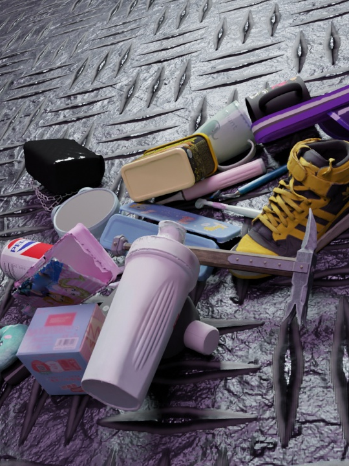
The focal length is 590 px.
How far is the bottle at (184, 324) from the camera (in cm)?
78.6
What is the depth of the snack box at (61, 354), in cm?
76.9
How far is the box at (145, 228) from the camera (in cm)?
90.8
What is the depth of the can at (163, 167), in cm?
98.4
